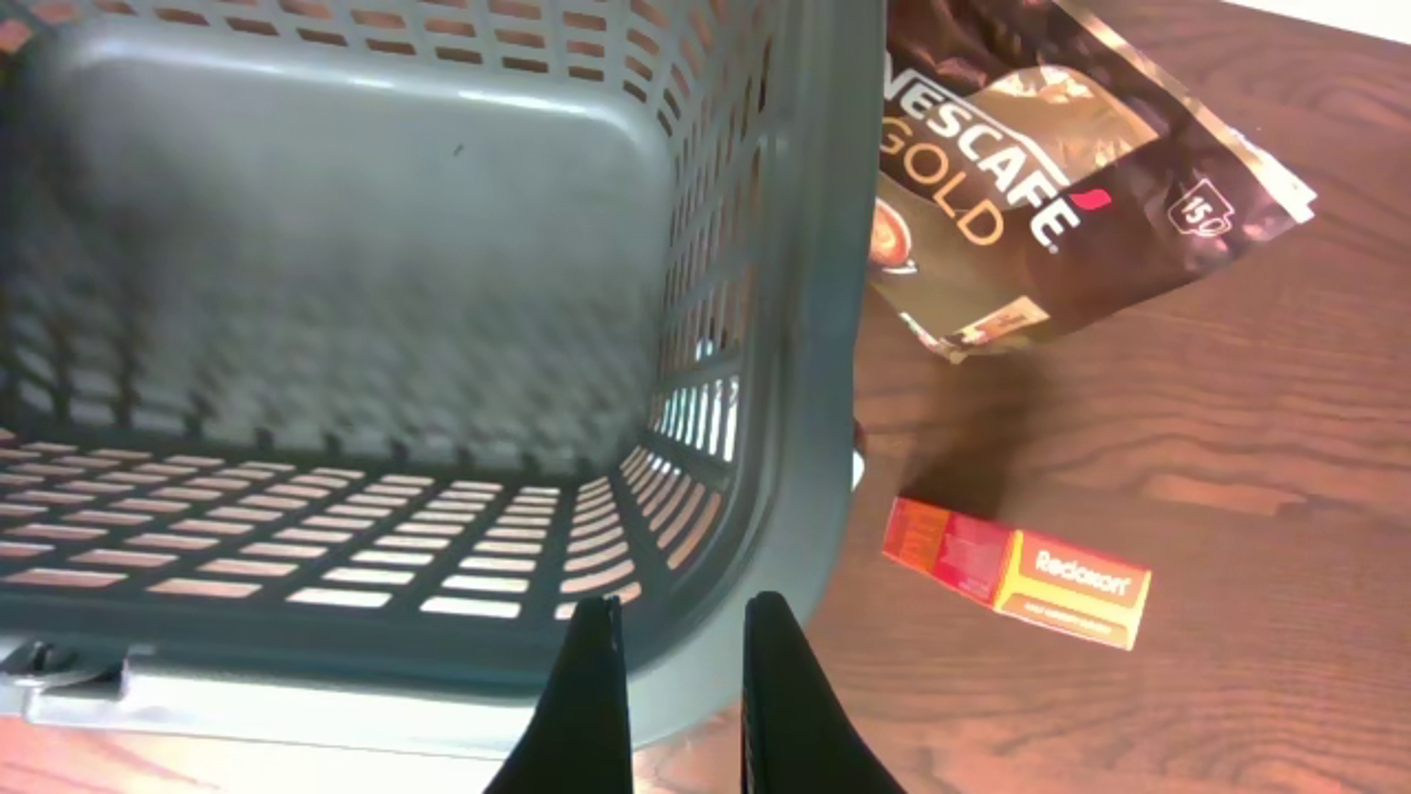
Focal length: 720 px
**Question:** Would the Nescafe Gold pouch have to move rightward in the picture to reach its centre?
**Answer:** No.

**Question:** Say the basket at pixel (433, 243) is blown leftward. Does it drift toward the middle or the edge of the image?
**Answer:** The edge.

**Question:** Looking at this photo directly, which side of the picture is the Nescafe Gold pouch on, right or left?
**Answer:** Right.

